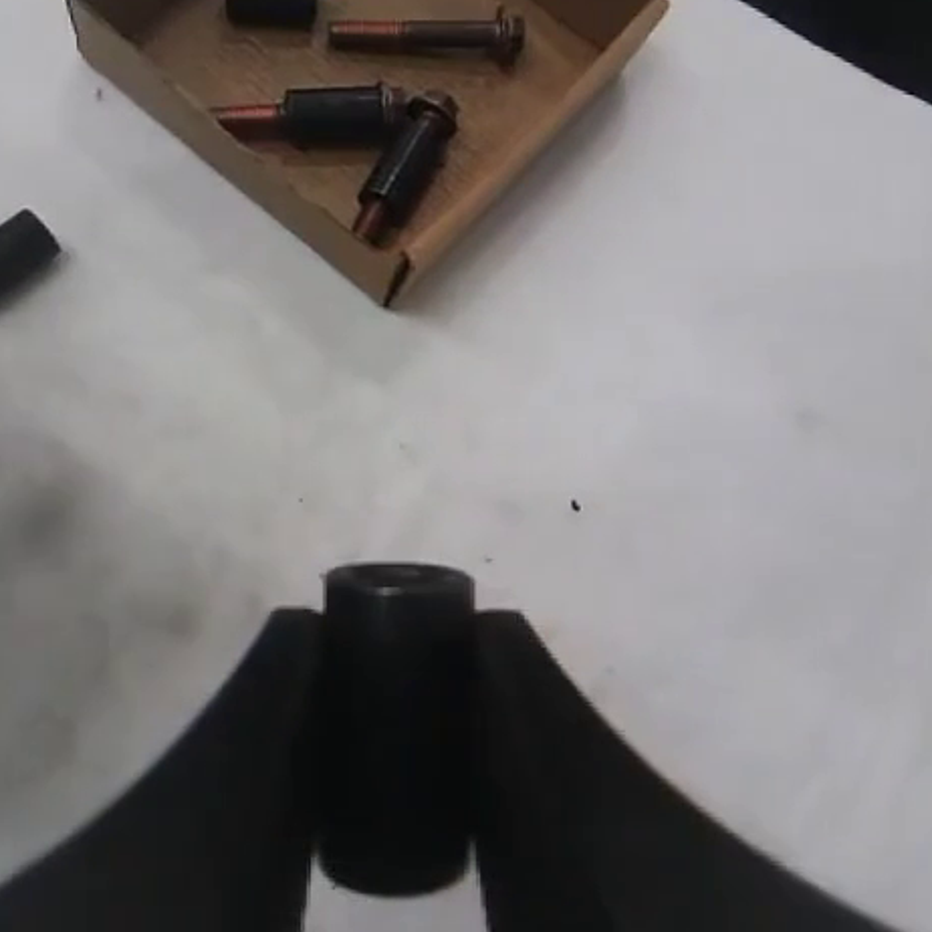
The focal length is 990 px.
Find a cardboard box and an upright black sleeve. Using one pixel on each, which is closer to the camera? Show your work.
Cardboard box: pixel (160, 89), depth ≈ 33.4 cm
Upright black sleeve: pixel (396, 745), depth ≈ 10.4 cm
Depths: 10.4 < 33.4
Answer: upright black sleeve
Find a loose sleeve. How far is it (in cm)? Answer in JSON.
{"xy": [3, 259], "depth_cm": 31.8}
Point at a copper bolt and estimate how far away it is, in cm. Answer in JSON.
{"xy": [430, 37], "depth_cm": 37.9}
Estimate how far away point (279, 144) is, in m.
0.364
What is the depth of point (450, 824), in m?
0.105
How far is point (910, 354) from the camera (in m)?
0.378
